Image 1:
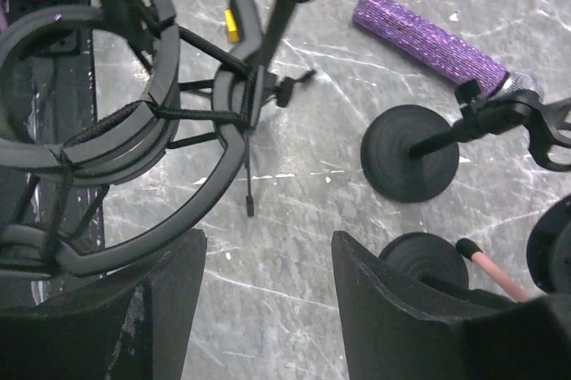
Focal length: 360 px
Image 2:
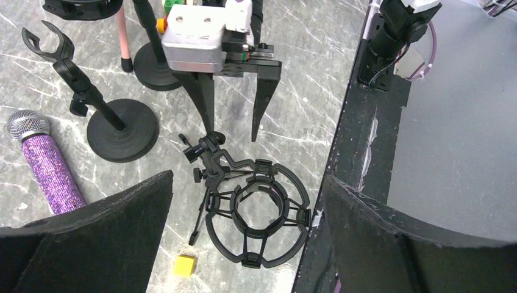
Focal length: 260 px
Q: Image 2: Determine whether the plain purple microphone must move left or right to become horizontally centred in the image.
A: right
